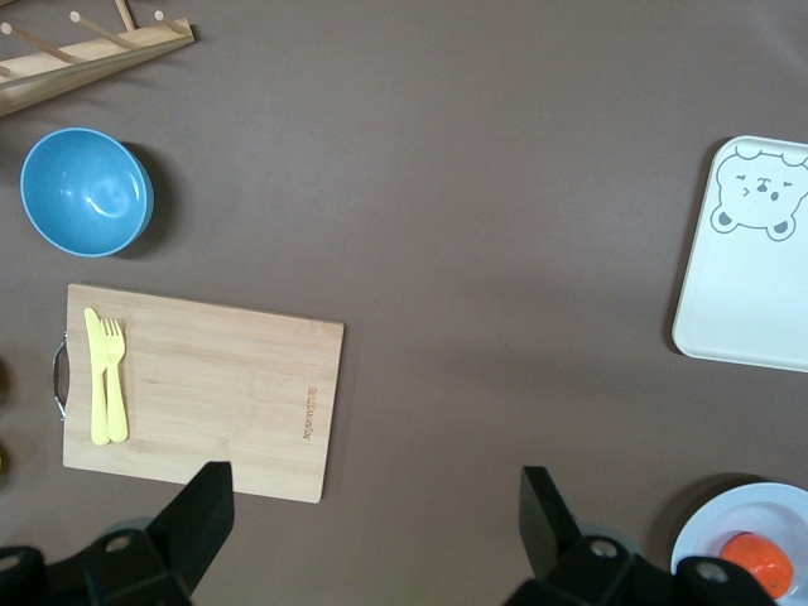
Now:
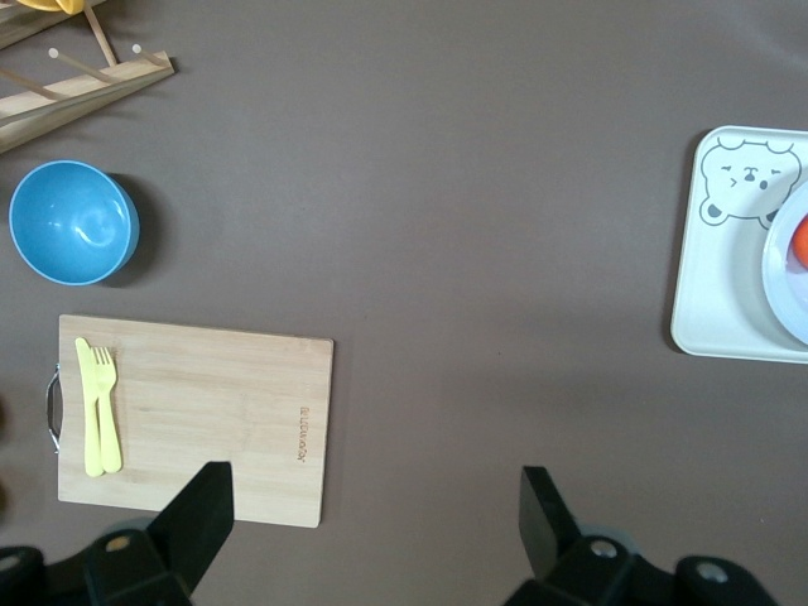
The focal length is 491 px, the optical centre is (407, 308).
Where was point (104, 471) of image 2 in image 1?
[110, 440]
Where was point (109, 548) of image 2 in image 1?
on the gripper
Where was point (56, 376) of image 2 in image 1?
[63, 345]
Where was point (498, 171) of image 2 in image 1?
[518, 165]
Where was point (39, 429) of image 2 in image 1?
[45, 396]
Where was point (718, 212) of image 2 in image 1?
[729, 220]
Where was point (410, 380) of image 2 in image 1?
[417, 367]
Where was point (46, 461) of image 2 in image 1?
[51, 427]
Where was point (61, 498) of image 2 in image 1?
[66, 464]
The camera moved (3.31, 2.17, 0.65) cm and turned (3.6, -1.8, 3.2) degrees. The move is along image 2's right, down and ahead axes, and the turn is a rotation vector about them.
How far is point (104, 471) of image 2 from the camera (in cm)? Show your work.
Same point in image 1: (110, 440)
Lens distortion: small
Corrected for the turn = (110, 440) rotated by (-3.6, 1.8, -3.2) degrees = (134, 487)
Parallax in x = 134 - 104 = 30 px
Pixels from centre = 134 - 407 = -273 px
Depth = (focal length * move right - pixels from centre * move ahead) / parallax = (491 * 3.31 - (-273) * 0.65) / 30 = (1625.21 - (-177.45)) / 30 = 1802.66 / 30 = 60.1 cm
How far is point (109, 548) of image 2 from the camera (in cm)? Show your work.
Same point in image 1: it moves with the camera, so can't triangulate
Depth: about 10.2 cm
